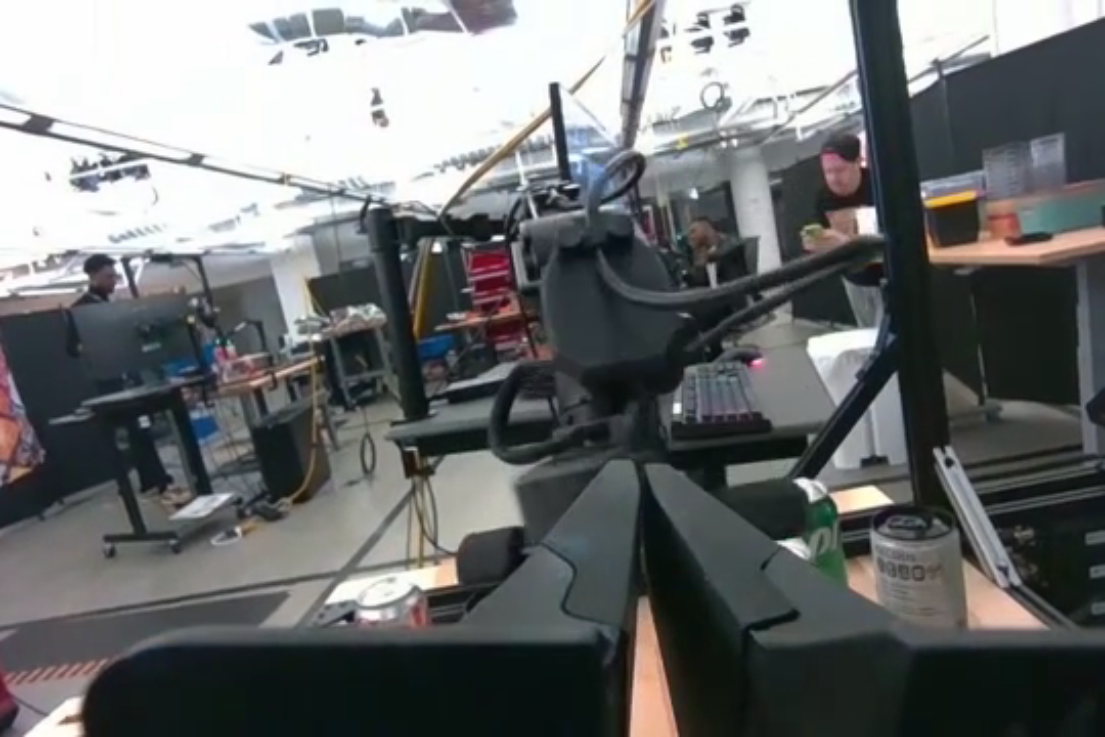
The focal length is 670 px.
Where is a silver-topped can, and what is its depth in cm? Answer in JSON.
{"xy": [915, 533], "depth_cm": 45.7}
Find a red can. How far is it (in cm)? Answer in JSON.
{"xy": [393, 600], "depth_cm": 59.7}
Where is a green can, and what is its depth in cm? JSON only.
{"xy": [825, 549], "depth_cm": 61.8}
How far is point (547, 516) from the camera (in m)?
0.299
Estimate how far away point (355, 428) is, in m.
5.313
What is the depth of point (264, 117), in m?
4.317
